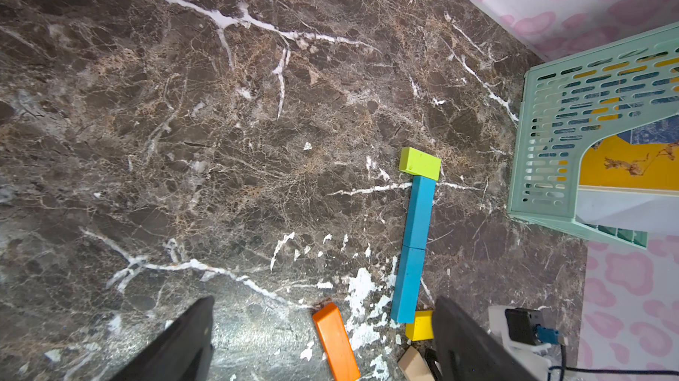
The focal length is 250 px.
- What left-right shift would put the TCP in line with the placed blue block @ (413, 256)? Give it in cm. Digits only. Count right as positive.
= 11.7
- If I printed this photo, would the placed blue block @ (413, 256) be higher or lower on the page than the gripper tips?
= higher
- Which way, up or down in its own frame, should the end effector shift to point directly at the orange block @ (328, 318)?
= down
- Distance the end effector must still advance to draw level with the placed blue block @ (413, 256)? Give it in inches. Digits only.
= 7.3
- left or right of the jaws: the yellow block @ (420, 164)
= right
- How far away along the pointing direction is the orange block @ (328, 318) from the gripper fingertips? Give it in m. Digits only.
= 0.120
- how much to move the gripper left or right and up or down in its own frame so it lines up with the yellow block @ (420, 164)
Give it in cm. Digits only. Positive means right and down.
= 12.9, 5.6
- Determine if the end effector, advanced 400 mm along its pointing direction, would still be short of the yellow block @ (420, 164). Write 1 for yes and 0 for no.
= 0
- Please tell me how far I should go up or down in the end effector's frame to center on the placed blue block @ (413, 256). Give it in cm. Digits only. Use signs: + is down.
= 15.4
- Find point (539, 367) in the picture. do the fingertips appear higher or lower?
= higher
